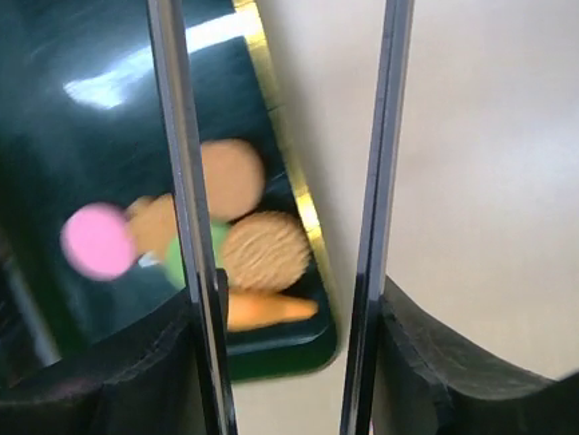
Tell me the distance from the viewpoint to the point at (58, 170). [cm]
30.9 centimetres
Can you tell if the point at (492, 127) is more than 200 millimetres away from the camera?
yes
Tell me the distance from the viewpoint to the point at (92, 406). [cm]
5.8 centimetres
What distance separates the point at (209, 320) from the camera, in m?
0.110 metres
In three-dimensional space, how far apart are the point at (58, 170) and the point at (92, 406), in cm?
27.9 centimetres
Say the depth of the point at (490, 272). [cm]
28.6 centimetres
